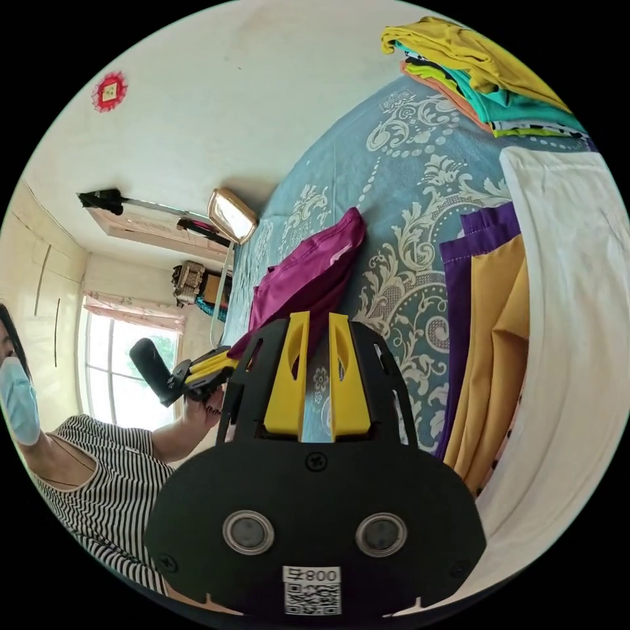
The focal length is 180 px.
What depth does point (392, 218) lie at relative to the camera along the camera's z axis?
246mm

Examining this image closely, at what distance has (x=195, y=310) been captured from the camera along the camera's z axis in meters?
3.14

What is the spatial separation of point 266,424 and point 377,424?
0.135ft

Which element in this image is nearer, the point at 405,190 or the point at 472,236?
the point at 472,236

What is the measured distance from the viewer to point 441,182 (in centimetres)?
17.7

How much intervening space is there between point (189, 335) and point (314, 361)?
371.9cm

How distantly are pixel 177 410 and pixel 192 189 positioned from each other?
400.3 cm

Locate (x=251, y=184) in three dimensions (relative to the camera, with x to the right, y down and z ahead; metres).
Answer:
(-0.404, -0.825, 0.897)

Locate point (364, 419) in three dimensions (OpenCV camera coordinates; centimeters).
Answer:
(1.8, 3.7, 6.2)

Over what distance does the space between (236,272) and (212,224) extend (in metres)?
0.53

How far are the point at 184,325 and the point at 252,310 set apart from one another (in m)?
3.27

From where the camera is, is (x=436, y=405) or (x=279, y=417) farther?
(x=436, y=405)

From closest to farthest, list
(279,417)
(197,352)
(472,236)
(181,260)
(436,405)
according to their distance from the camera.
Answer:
(279,417) → (472,236) → (436,405) → (181,260) → (197,352)

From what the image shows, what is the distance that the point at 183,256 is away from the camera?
216.8 cm

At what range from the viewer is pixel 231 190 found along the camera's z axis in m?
0.95

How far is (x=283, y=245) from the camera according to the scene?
2.043 feet

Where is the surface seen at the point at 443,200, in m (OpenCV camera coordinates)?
(0.161, -0.153, 0.173)

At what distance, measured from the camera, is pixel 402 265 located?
224 mm

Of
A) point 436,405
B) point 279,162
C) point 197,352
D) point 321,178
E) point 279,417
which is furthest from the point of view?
point 197,352

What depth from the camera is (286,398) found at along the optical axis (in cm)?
6.9

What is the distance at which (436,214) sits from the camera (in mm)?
185

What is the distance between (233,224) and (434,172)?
137.9 centimetres

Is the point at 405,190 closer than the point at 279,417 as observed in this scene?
No
